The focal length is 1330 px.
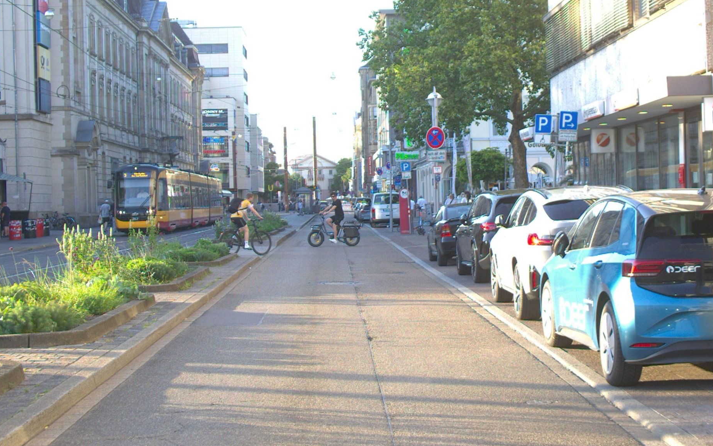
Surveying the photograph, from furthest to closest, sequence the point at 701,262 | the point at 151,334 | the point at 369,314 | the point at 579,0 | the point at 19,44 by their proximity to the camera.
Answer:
the point at 19,44 → the point at 579,0 → the point at 369,314 → the point at 151,334 → the point at 701,262

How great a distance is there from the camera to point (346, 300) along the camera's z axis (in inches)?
802

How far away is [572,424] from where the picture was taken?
9266mm

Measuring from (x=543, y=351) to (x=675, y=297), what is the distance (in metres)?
3.58

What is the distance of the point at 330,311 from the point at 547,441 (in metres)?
9.96

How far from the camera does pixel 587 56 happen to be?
35.9m

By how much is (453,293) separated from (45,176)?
61266mm

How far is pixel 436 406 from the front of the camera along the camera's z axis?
10004 millimetres

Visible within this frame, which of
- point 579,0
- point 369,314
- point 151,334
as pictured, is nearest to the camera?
point 151,334

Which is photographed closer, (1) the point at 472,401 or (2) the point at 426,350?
(1) the point at 472,401

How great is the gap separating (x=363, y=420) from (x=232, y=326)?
7.13 m

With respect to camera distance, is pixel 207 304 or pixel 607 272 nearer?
pixel 607 272

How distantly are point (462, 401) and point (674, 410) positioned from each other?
1.59 meters

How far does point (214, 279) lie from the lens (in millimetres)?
24412

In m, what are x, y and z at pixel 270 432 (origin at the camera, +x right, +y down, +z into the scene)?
(-0.58, 1.38, 8.84)

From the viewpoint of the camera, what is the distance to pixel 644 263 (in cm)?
1028

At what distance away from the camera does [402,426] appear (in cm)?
915

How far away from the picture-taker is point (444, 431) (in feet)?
29.2

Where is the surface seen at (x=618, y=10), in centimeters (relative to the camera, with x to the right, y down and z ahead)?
(618, -497, 3125)

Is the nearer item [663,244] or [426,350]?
[663,244]

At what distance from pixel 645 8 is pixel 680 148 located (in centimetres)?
315

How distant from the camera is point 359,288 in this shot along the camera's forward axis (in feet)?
75.8

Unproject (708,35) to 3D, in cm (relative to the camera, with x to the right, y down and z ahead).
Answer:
(639, -339, 2408)
